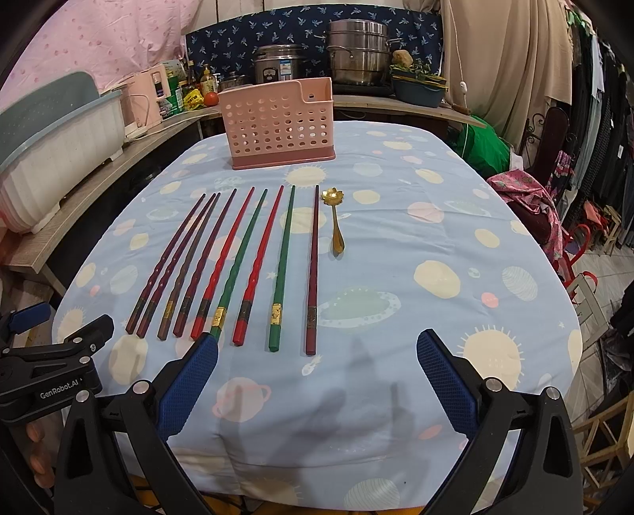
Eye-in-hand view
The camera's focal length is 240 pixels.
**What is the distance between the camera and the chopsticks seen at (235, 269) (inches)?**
~9.1 in

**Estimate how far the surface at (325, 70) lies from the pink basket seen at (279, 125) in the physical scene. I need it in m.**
~1.139 m

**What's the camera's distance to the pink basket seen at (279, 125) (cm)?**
~34.8 cm

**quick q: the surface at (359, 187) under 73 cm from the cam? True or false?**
true

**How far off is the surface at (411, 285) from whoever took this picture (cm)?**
~21.0 cm

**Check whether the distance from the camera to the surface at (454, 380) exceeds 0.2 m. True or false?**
false

